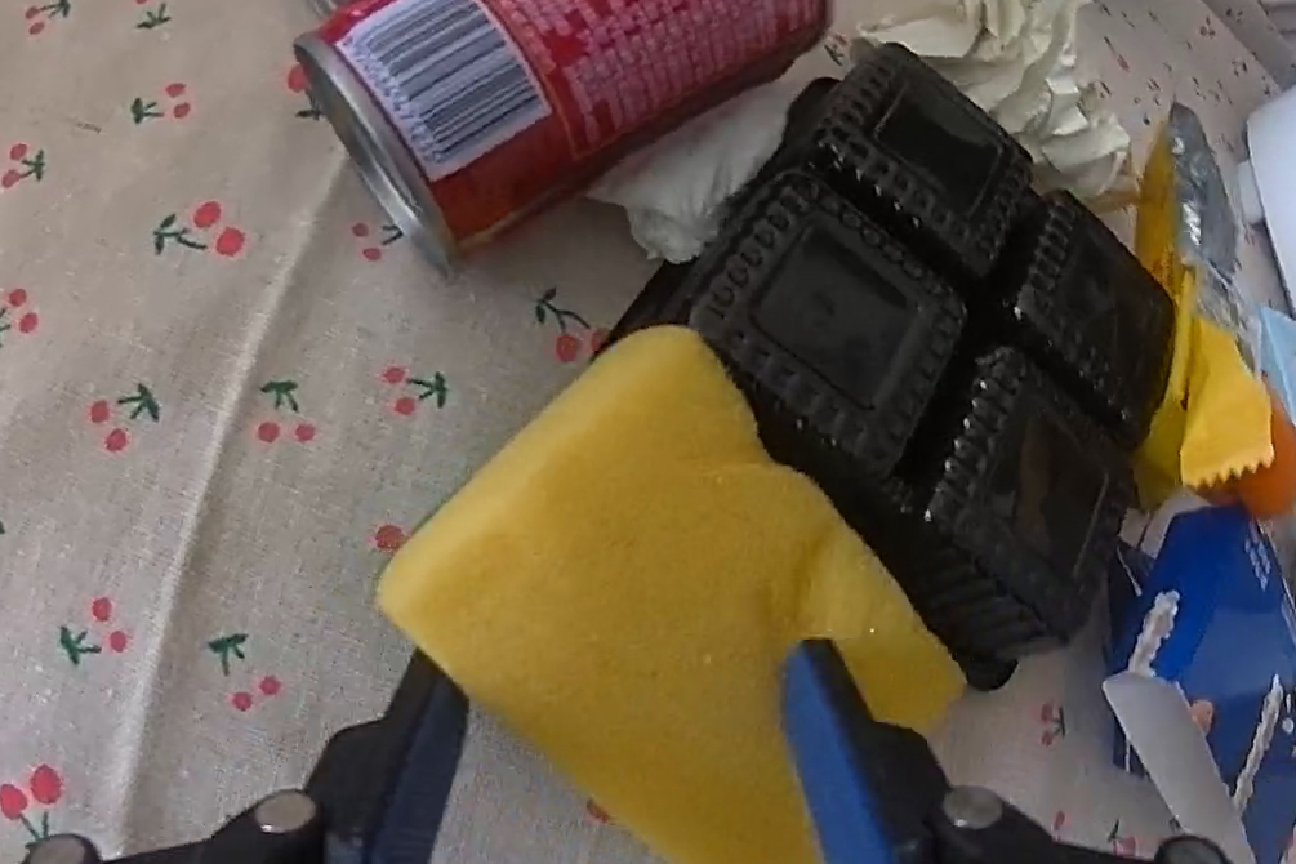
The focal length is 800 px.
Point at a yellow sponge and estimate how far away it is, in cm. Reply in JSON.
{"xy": [619, 583], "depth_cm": 10.1}
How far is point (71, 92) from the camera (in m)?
0.12
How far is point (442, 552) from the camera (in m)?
0.10
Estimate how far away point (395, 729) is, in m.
0.09
